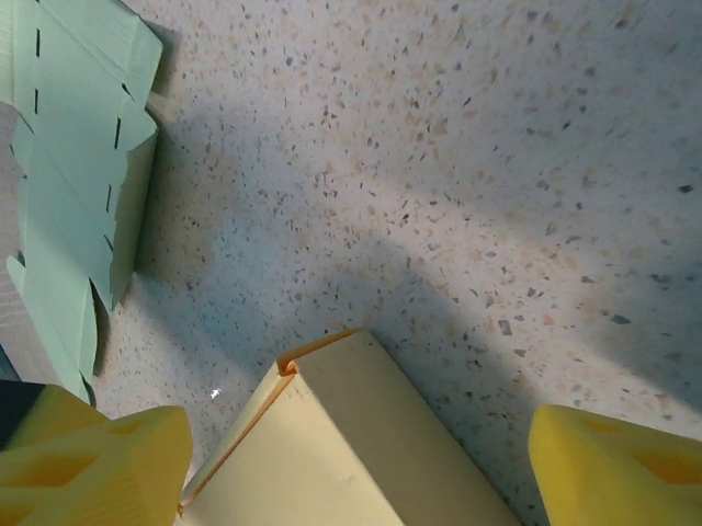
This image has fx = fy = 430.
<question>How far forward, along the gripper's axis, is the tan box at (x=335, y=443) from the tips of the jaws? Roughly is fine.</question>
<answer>0.01 meters</answer>
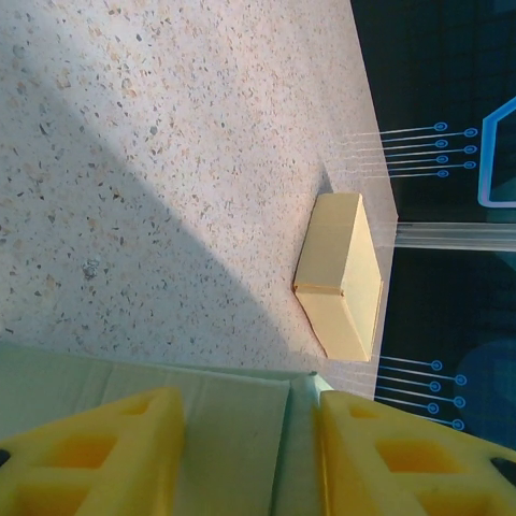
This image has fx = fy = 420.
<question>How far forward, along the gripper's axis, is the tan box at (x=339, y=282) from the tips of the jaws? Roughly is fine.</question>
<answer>0.22 meters</answer>
